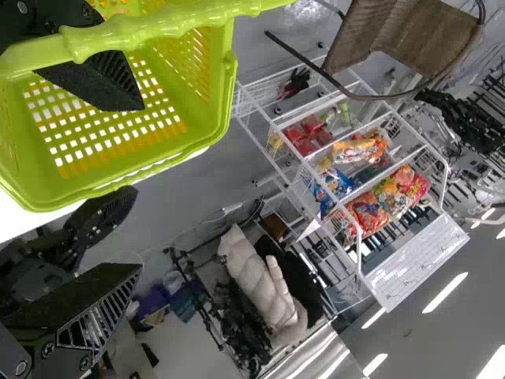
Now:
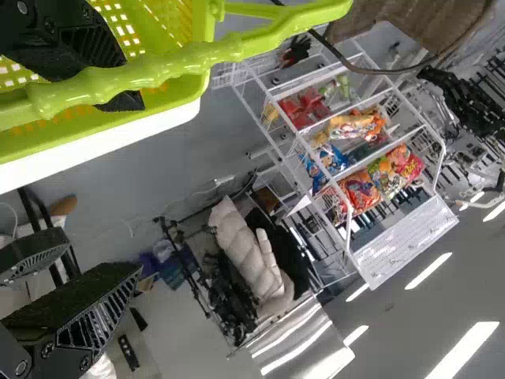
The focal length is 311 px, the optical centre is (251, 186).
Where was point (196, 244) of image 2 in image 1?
[206, 274]
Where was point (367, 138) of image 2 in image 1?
[370, 161]
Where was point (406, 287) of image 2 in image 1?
[423, 311]
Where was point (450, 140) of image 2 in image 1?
[453, 158]
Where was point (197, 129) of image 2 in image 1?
[205, 160]
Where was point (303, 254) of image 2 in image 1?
[315, 280]
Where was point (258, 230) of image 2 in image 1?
[268, 256]
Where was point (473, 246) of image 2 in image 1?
[488, 265]
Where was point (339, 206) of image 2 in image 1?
[348, 228]
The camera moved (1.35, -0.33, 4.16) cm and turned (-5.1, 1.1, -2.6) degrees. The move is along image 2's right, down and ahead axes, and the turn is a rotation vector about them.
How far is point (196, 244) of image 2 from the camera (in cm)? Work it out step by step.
In image 1: (206, 274)
Lens distortion: small
Corrected for the turn = (206, 274) rotated by (5.1, -1.1, 2.6) degrees = (198, 243)
Parallax in x = 198 - 196 = 2 px, too small to triangulate
Estimated depth ≈ 327.0 cm
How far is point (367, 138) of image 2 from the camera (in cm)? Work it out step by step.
In image 1: (370, 161)
Lens distortion: small
Corrected for the turn = (370, 161) rotated by (5.1, -1.1, 2.6) degrees = (366, 138)
Parallax in x = 366 - 367 = -1 px, too small to triangulate
Estimated depth ≈ 181.8 cm
